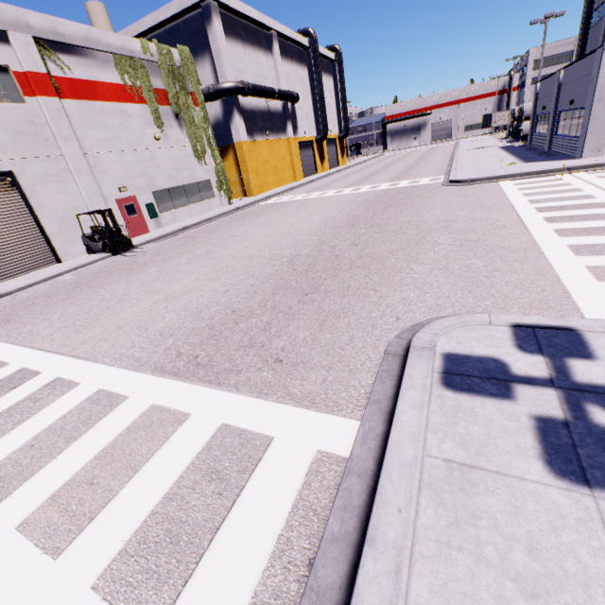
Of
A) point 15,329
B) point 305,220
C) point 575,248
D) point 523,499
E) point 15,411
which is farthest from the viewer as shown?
point 305,220

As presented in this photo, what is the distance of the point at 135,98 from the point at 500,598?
83.1ft

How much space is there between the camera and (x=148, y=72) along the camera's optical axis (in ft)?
64.5

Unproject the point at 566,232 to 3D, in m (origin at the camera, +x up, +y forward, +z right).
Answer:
(1.89, 8.10, 7.08)

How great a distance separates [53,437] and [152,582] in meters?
3.04

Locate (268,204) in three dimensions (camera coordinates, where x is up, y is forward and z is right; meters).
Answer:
(7.93, 24.52, -2.72)

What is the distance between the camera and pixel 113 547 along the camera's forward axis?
9.57 ft

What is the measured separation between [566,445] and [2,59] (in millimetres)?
22496

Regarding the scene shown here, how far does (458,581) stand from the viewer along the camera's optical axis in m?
2.07

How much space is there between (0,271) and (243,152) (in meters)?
21.2

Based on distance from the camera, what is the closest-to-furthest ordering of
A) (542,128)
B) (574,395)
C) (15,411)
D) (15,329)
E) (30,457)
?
(574,395)
(30,457)
(15,411)
(15,329)
(542,128)

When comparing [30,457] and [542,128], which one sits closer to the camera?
[30,457]

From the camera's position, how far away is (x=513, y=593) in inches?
77.7

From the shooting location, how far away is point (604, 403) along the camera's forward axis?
3.09 metres

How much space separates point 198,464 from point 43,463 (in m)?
2.27

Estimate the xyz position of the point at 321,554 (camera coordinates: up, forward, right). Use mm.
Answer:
(-2093, 2514, 161)

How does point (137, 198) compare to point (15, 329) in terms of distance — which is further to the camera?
point (137, 198)

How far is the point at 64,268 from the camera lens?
46.6ft

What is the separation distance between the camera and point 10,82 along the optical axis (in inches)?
543

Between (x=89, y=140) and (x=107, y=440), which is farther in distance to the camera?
(x=89, y=140)

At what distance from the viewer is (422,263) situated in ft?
26.0

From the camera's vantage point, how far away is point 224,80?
86.2ft

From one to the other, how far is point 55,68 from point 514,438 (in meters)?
23.0
